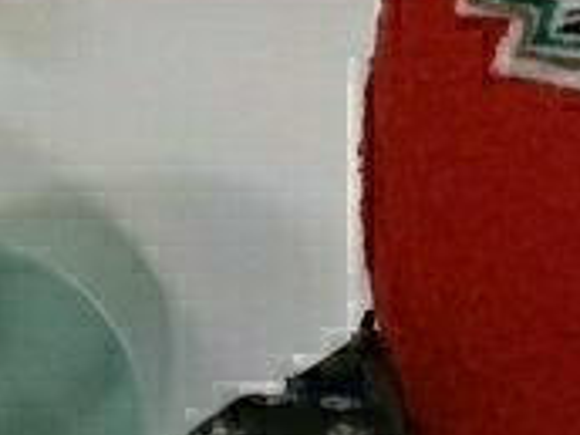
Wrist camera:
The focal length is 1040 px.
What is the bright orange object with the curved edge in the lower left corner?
The object with the curved edge in the lower left corner is pale green, not bright orange.
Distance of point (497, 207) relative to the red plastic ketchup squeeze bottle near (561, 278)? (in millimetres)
12
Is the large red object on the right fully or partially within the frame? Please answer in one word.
Partially
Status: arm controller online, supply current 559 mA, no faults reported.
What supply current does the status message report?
The status message reports a supply current of 559 mA.
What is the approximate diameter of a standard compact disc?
A standard compact disc is approximately 12 centimetres in diameter.
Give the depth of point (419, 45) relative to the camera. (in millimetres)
146
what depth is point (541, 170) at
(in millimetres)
132
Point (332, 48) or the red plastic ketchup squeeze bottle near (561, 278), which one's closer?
red plastic ketchup squeeze bottle near (561, 278)
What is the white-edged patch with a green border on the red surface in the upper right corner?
A printed label
